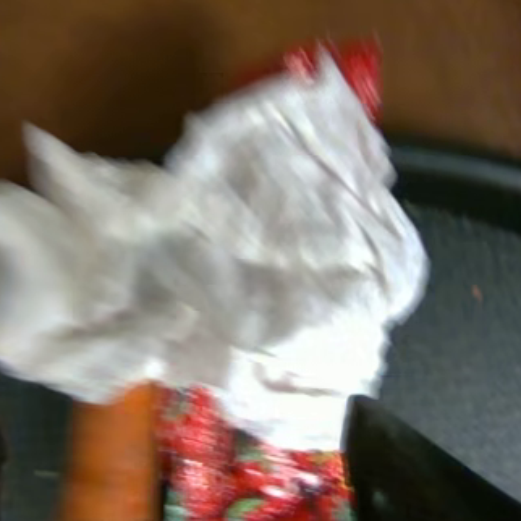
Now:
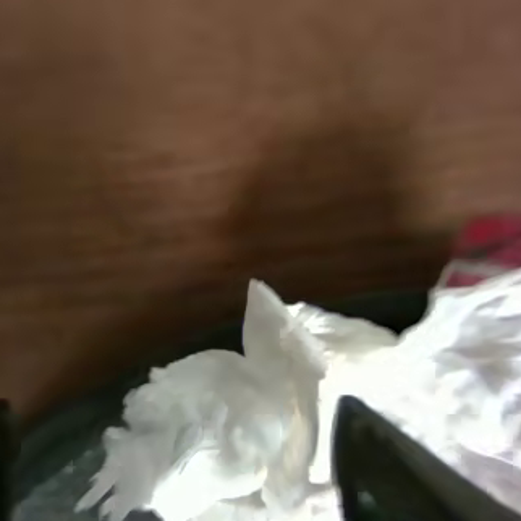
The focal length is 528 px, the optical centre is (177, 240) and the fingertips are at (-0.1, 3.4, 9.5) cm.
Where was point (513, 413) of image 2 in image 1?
[259, 217]
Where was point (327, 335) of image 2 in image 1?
[117, 181]
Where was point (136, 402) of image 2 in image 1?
out of view
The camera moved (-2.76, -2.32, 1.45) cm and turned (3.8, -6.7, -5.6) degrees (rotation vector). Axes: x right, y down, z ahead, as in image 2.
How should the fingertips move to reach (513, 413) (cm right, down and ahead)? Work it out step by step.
In image 1: (259, 217)
Lens distortion: small
Without the rotation = (259, 217) rotated by (-3.8, 6.7, 5.6) degrees = (324, 263)
Parallax in x = 324 - 513 = -189 px
Pixels from centre = 324 - 177 = 147 px
Depth = (focal length · move right - pixels from centre · move ahead) / parallax = (528 · (-2.76) - 147 · 1.45) / (-189) = (-1457.28 - 213.15) / (-189) = -1670.43 / (-189) = 8.8 cm
Right of the camera = (x - centre x) · depth / focal length = (513 - 177) · 8.8 / 528 = 5.6 cm
Down from the camera = (y - centre y) · depth / focal length = (413 - 240) · 8.8 / 528 = 2.9 cm
From the fingertips = (right, down, depth) - fingertips = (5.6, 2.9, 8.8) - (-0.1, 3.4, 9.5) = (5.7, -0.5, -0.7) cm
Between the fingers? no
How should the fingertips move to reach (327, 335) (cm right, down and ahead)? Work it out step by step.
In image 1: (117, 181)
Lens distortion: small
Without the rotation = (117, 181) rotated by (-3.8, 6.7, 5.6) degrees = (183, 214)
Parallax in x = 183 - 327 = -144 px
Pixels from centre = 183 - 177 = 6 px
Depth = (focal length · move right - pixels from centre · move ahead) / parallax = (528 · (-2.76) - 6 · 1.45) / (-144) = (-1457.28 - 8.7) / (-144) = -1465.98 / (-144) = 10.2 cm
Right of the camera = (x - centre x) · depth / focal length = (327 - 177) · 10.2 / 528 = 2.9 cm
Down from the camera = (y - centre y) · depth / focal length = (335 - 240) · 10.2 / 528 = 1.8 cm
From the fingertips = (right, down, depth) - fingertips = (2.9, 1.8, 10.2) - (-0.1, 3.4, 9.5) = (3.0, -1.6, 0.7) cm
Between the fingers? maybe
